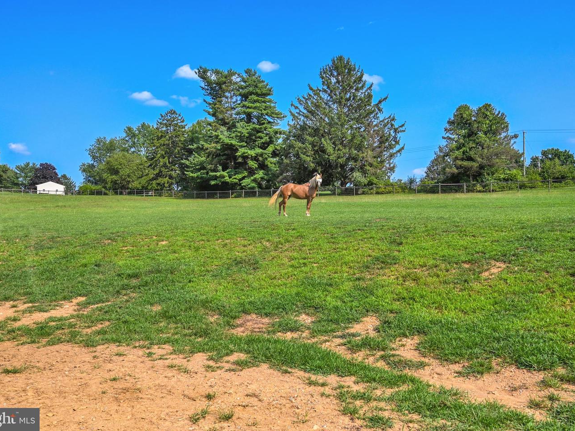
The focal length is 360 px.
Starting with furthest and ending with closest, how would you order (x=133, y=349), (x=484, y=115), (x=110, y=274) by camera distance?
1. (x=484, y=115)
2. (x=110, y=274)
3. (x=133, y=349)

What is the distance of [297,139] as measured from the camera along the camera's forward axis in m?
50.8

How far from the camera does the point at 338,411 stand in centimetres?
364

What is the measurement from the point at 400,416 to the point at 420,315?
3.23m

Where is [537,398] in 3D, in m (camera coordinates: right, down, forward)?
(2.72, 1.99, 3.87)

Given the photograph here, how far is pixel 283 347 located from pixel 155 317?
3098mm

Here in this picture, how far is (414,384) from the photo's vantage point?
4243 millimetres

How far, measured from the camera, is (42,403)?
377 centimetres

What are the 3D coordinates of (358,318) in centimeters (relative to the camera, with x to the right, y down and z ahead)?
(131, 191, 665)

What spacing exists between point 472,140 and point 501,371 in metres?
49.5

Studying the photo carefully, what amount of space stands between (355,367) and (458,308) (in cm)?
291

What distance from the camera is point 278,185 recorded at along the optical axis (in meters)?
54.6

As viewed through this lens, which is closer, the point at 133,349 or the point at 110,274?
the point at 133,349

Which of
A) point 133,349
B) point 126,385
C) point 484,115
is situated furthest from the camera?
point 484,115

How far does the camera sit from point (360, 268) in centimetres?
900

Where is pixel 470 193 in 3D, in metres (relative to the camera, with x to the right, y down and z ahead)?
(20.09, -2.45, 39.29)

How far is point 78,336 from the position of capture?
627 centimetres

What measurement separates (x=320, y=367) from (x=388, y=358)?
1068 mm

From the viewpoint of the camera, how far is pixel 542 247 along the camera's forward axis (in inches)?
339

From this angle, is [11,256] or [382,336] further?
[11,256]

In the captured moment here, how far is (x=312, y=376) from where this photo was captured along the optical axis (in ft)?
14.9

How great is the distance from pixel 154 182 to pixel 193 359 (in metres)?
71.0

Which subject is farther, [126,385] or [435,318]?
[435,318]
